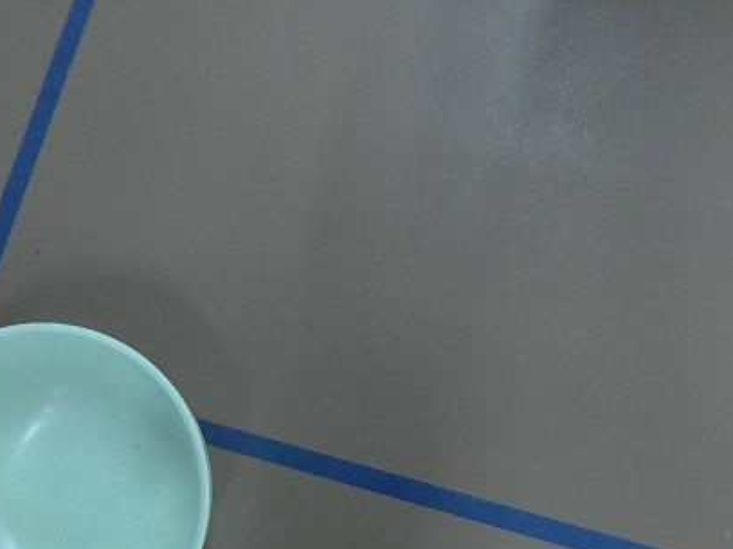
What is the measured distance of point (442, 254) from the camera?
0.376 m

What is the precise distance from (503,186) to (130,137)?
17.4 cm

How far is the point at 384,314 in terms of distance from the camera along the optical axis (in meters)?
0.374

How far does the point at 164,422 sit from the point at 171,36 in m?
0.182

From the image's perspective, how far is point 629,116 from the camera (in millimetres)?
379

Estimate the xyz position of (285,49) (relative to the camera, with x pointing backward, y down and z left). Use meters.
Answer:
(-0.397, -0.105, 0.038)

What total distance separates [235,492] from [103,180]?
15.5 cm

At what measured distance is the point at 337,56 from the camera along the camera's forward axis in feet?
1.295

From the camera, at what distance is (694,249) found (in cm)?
36.7

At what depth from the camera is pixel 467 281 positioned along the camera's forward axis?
1.224 ft

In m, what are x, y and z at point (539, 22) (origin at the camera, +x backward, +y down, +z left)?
(-0.390, -0.118, -0.081)

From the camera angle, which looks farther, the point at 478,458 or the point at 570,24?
the point at 570,24

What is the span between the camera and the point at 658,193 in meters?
0.373

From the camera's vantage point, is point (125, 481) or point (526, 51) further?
point (526, 51)

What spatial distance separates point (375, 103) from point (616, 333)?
153 mm

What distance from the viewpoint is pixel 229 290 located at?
38.1cm

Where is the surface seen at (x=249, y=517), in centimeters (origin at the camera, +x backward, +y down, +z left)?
(-36.4, 10.7, 5.1)

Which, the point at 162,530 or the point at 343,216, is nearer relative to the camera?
the point at 162,530

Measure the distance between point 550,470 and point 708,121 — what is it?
0.575 ft

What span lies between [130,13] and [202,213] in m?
0.104

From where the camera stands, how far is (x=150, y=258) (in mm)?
386
